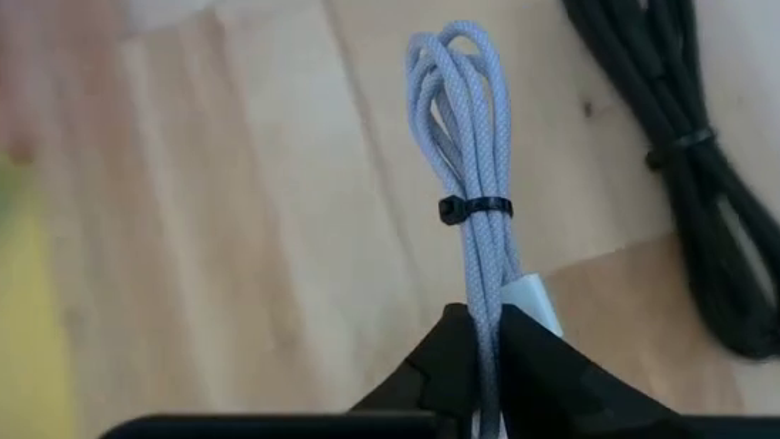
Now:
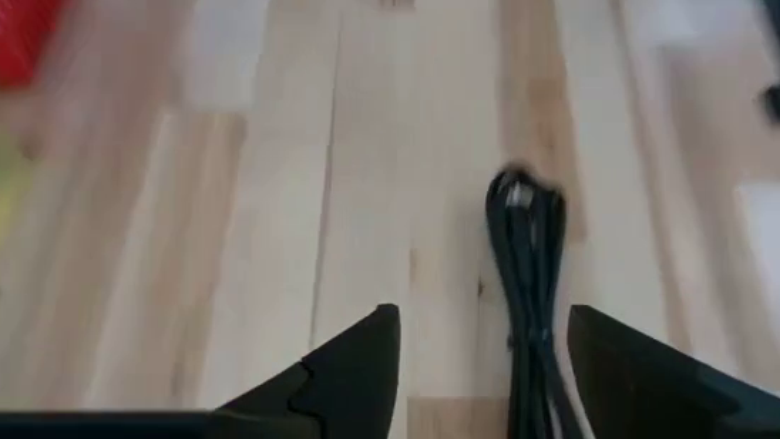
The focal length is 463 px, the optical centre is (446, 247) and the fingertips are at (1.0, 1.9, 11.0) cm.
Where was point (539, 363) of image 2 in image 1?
[708, 172]
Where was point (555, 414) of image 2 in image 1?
[743, 231]
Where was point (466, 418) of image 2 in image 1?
[623, 272]
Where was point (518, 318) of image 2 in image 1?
[659, 122]
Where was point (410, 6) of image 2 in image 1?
out of view
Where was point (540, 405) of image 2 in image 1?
[721, 229]
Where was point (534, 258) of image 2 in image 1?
[656, 29]
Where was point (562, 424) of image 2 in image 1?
[762, 240]
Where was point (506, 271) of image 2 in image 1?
[618, 64]
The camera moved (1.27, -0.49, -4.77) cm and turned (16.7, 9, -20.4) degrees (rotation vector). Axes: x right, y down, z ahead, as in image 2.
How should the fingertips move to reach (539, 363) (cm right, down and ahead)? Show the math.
Match in image 1: (708, 172)
Lens distortion: small
With the camera's turn undone = (708, 172) rotated by (-16.7, -9, 20.4) degrees = (610, 385)
Shift in x = 610 − 539 = 71 px
Pixels from centre = 610 − 446 = 164 px
Depth = (focal length × move right − pixels from centre × move ahead) ÷ shift = (463 × 1.27 − 164 × (-4.77)) ÷ 71 = (588.01 − (-782.28)) ÷ 71 = 1370.29 ÷ 71 = 19.3 cm
Right of the camera = (x − centre x) × depth ÷ focal length = (539 − 446) × 19.3 ÷ 463 = 3.9 cm
Down from the camera = (y − centre y) × depth ÷ focal length = (363 − 247) × 19.3 ÷ 463 = 4.8 cm
Offset = (right, down, depth) − fingertips = (3.9, 4.8, 19.3) − (1.0, 1.9, 11.0) = (2.9, 2.9, 8.3) cm
Between the fingers? no
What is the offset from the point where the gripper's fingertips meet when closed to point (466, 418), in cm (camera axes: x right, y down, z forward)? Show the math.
Match in image 1: (623, 272)
Lens distortion: small
With the camera's turn undone = (623, 272) rotated by (-16.7, -9, 20.4) degrees = (510, 458)
Shift in x = 510 − 466 = 44 px
Pixels from centre = 510 − 446 = 64 px
Depth = (focal length × move right − pixels from centre × move ahead) ÷ shift = (463 × 1.27 − 64 × (-4.77)) ÷ 44 = (588.01 − (-305.28)) ÷ 44 = 893.29 ÷ 44 = 20.3 cm
Right of the camera = (x − centre x) × depth ÷ focal length = (466 − 446) × 20.3 ÷ 463 = 0.9 cm
Down from the camera = (y − centre y) × depth ÷ focal length = (418 − 247) × 20.3 ÷ 463 = 7.5 cm
Offset = (right, down, depth) − fingertips = (0.9, 7.5, 20.3) − (1.0, 1.9, 11.0) = (-0.1, 5.6, 9.3) cm
Between the fingers? no
